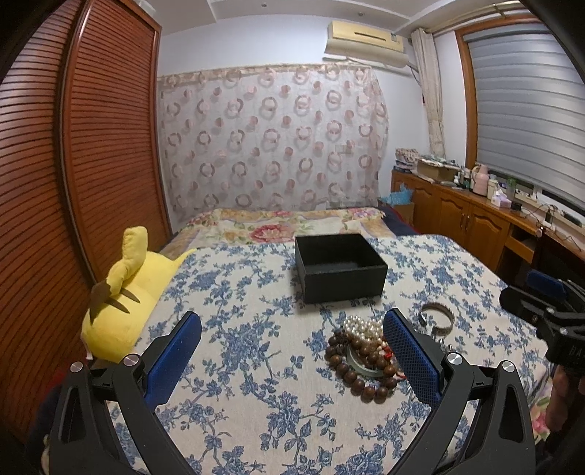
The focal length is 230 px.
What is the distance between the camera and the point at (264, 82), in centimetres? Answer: About 170 cm
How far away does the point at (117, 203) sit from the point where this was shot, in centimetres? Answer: About 74 cm
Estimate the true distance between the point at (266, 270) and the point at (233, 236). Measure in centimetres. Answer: About 88 cm
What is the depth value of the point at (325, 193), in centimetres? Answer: About 225 cm
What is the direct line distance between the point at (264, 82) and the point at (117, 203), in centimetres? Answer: About 176 cm
